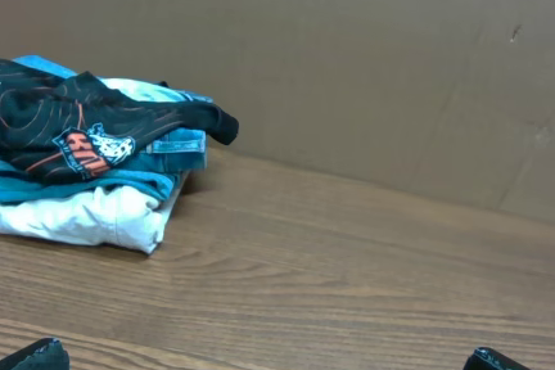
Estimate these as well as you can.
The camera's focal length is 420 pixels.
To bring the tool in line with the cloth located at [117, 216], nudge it left.
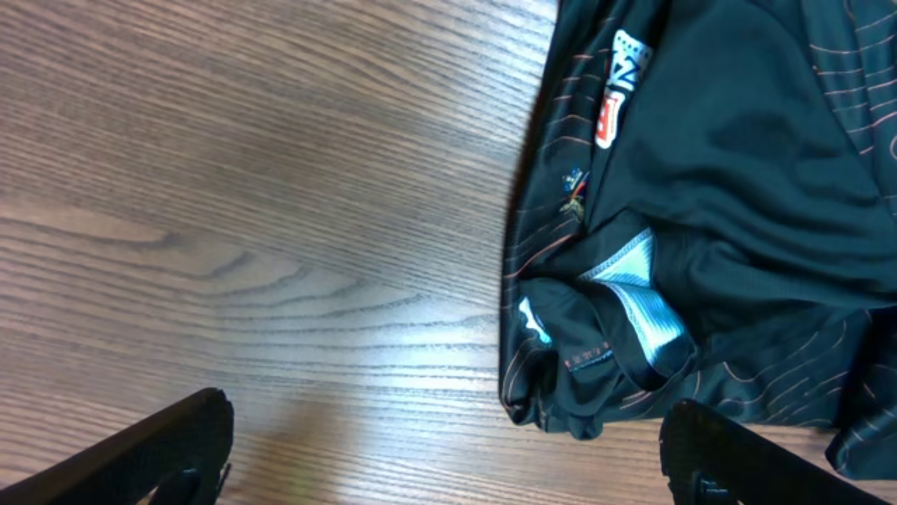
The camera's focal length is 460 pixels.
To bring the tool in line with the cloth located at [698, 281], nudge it right.
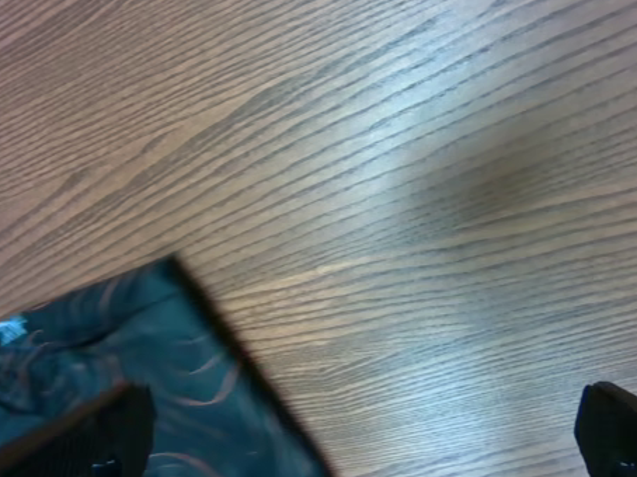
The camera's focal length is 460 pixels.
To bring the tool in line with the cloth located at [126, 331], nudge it left.
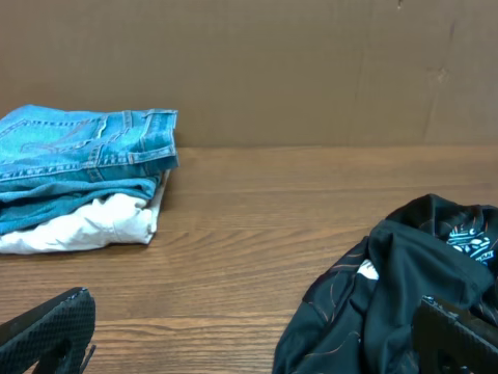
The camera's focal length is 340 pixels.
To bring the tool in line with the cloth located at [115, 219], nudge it left.
